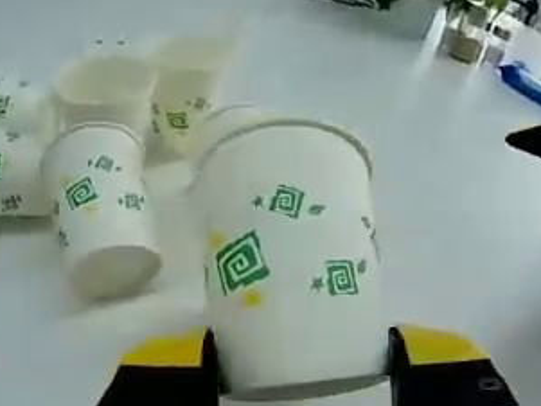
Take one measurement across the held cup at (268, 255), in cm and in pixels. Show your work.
Physical size ≈ 5.0 cm
Edge pixels: (204, 262), (375, 244)
Apparent size = √((375 − 204)² + (262 − 244)²) = 172 px
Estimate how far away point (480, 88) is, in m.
0.60
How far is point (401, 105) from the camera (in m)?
0.47
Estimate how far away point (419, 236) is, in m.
0.28
